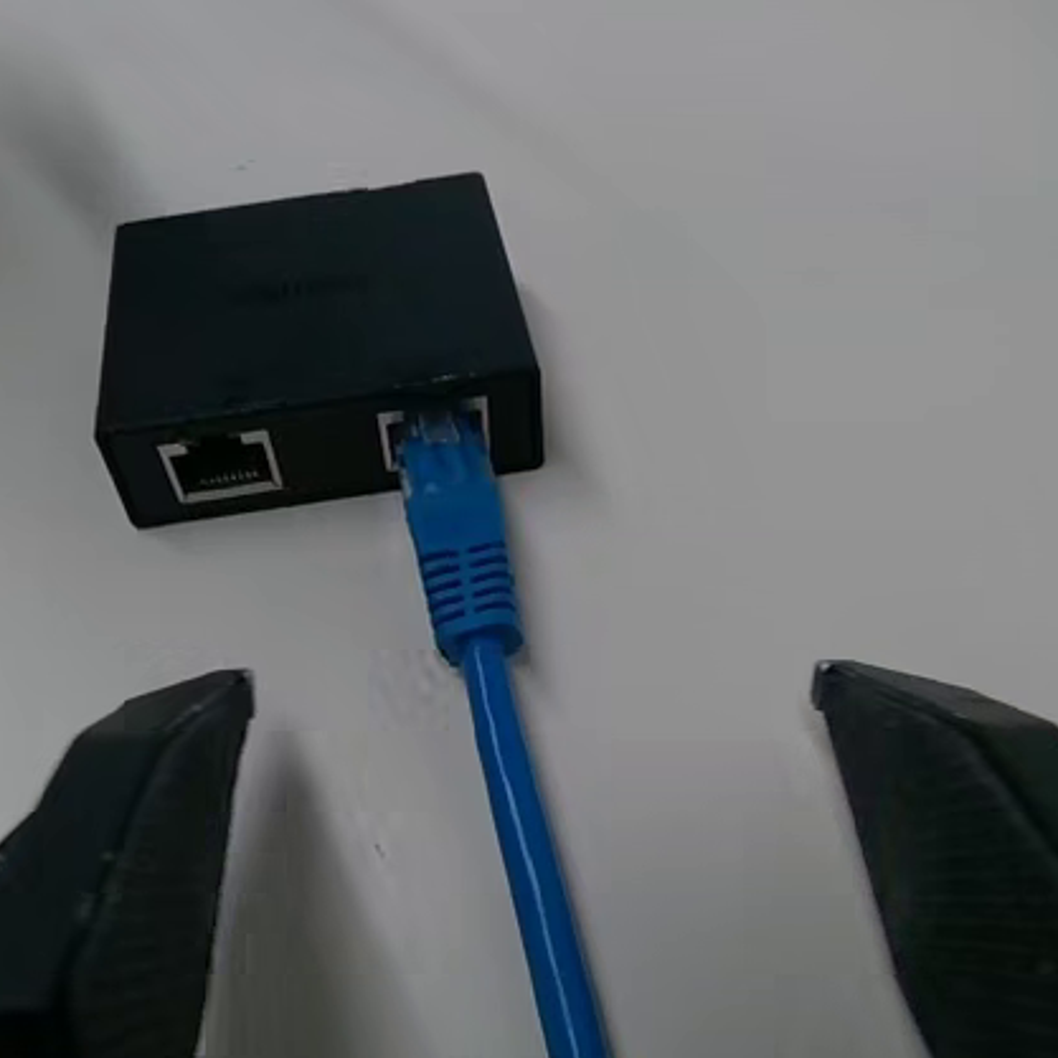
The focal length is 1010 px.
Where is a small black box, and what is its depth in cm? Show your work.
Position in the image: (277, 331)
Edges: (103, 380), (522, 316)
Size in the image = √((522 - 103)² + (380 - 316)²) = 424 px
Physical size ≈ 5.6 cm
Distance from the camera = focal length × physical size / size in the image = 1010 × 5.6 / 424 = 13.3 cm
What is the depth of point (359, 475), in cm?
13.7
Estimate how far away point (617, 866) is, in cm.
10.9
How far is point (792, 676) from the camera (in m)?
0.121
